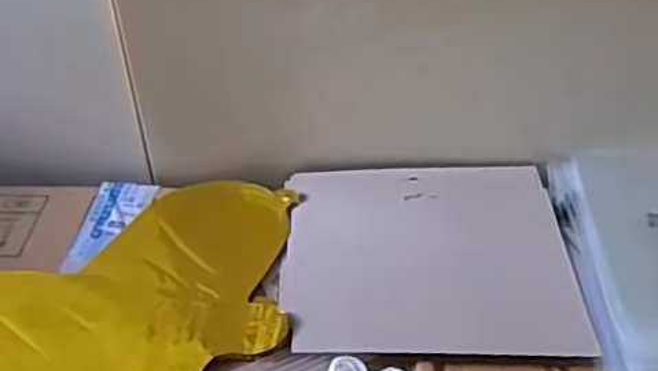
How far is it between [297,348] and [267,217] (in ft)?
0.44

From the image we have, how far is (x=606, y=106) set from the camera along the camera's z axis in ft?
2.29

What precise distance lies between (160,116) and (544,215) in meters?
0.33

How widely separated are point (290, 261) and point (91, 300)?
14.9 cm

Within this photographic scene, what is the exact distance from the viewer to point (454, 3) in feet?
2.39

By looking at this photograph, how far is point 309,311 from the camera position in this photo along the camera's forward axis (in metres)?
0.53

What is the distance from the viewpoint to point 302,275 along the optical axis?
0.56m

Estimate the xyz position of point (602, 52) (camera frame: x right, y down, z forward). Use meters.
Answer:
(0.232, -0.114, 0.694)

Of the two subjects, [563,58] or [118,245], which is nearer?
[118,245]

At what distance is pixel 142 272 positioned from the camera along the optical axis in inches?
22.40

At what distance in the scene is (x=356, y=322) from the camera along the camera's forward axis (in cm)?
53.0

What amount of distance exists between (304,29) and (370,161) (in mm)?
139

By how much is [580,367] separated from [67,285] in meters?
0.36

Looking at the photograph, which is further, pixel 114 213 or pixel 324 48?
pixel 324 48

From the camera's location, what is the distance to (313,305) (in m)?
0.54

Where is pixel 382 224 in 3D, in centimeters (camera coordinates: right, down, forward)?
(4.0, 3.0, 60.2)

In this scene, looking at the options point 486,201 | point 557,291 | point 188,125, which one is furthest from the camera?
point 188,125

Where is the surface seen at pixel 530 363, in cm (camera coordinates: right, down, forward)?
(12.7, 11.4, 51.1)

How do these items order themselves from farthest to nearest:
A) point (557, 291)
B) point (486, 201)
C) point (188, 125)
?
1. point (188, 125)
2. point (486, 201)
3. point (557, 291)

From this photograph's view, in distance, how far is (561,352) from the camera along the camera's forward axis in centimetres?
51.5

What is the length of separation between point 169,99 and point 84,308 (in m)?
0.21

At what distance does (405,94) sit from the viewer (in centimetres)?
74.8

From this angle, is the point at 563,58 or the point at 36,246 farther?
the point at 563,58
